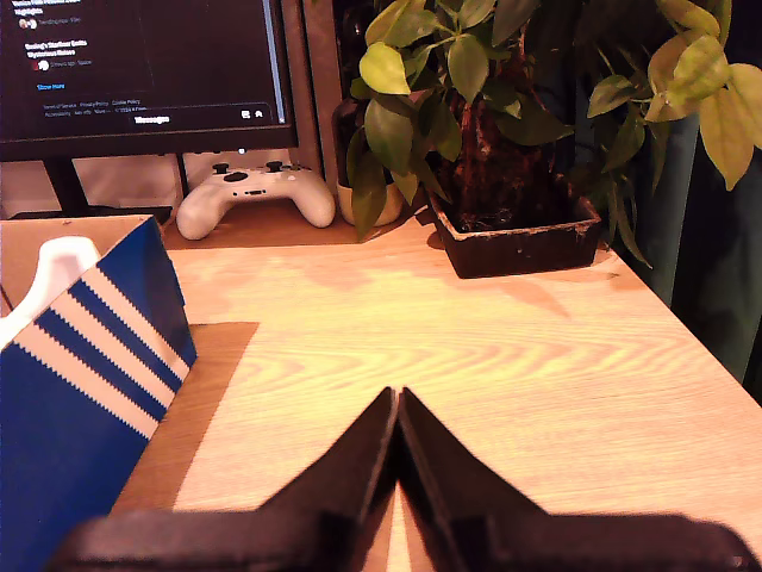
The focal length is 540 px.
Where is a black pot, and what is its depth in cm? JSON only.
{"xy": [519, 238], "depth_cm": 43.2}
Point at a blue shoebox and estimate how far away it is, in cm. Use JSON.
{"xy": [83, 395], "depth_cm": 26.0}
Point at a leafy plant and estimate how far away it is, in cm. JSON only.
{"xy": [478, 82], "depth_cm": 35.8}
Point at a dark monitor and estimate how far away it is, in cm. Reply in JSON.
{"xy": [143, 73], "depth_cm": 41.6}
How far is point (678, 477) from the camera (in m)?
0.27
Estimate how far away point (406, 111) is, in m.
0.40
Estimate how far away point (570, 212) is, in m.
0.47
